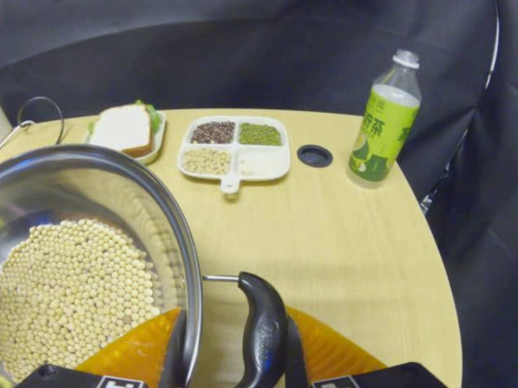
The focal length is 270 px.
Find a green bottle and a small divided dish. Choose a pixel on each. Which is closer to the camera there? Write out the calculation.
Green bottle: at (397, 93), depth: about 24.2 cm
Small divided dish: at (256, 161), depth: about 38.6 cm
Compare the depths: 24.2 < 38.6
Answer: green bottle
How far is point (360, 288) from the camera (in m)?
0.26
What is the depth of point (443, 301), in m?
0.23
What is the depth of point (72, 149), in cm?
19.5
